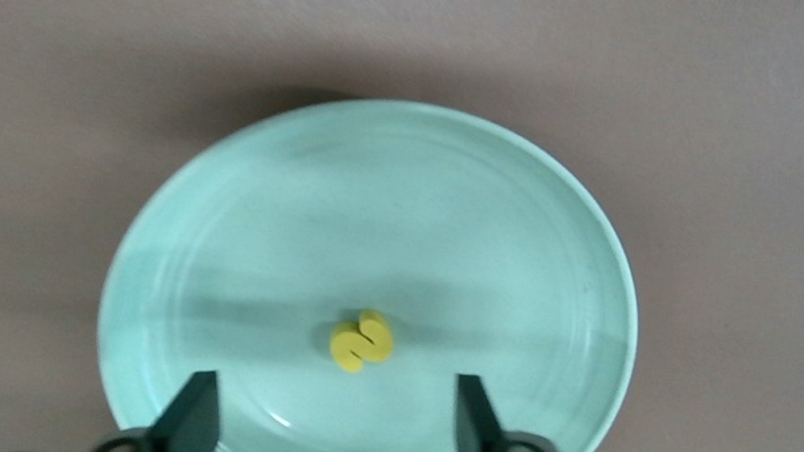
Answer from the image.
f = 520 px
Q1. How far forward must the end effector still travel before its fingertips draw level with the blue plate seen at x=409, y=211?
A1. 3.9 centimetres

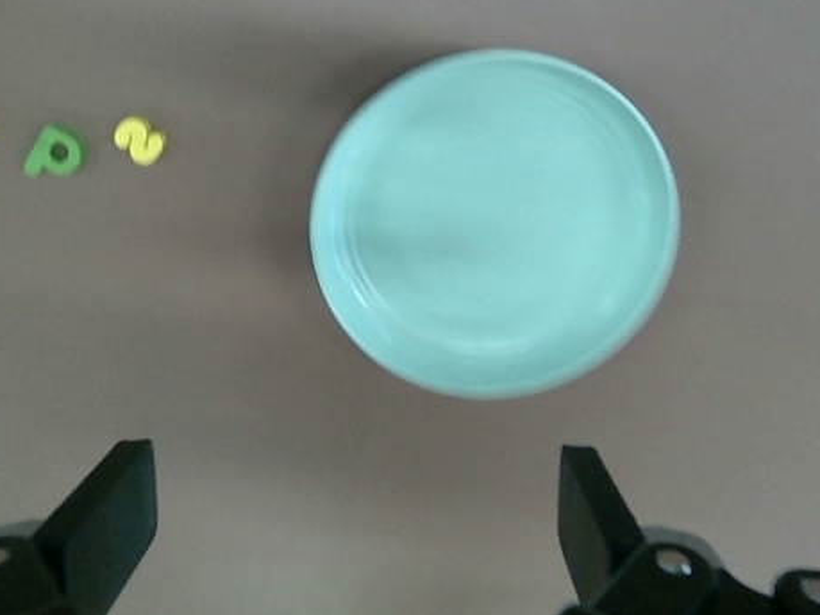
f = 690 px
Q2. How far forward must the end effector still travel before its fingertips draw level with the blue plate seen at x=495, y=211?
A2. 23.3 centimetres

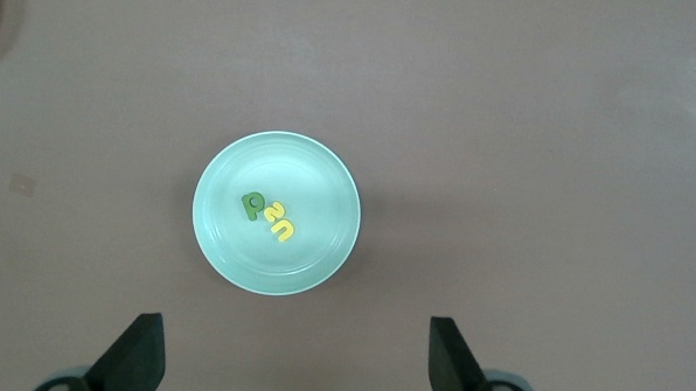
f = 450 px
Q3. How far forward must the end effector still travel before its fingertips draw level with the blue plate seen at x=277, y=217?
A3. 39.0 centimetres

